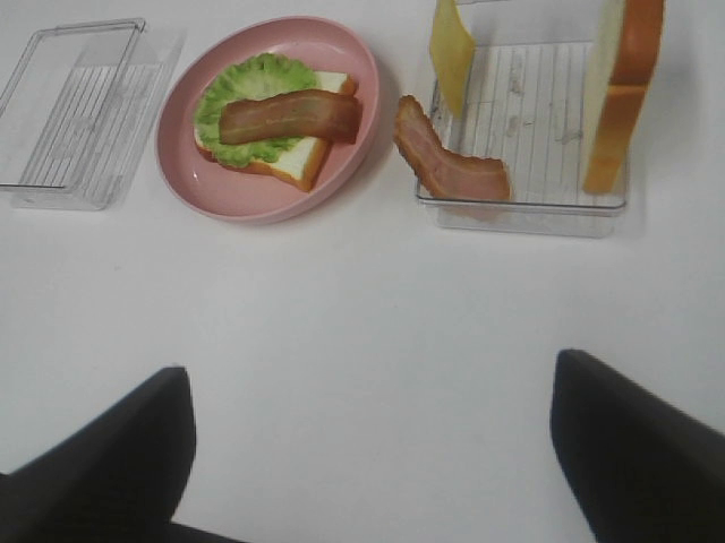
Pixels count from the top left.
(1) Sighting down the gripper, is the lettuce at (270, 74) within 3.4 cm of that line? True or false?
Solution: False.
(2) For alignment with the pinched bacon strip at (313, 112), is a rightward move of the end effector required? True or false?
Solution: False.
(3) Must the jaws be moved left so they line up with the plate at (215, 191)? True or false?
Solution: True.
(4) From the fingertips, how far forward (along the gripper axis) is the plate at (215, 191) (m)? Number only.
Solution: 0.373
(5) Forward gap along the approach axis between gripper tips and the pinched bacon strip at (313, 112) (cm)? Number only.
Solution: 36.6
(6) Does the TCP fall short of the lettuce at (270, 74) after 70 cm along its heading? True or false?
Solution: False.
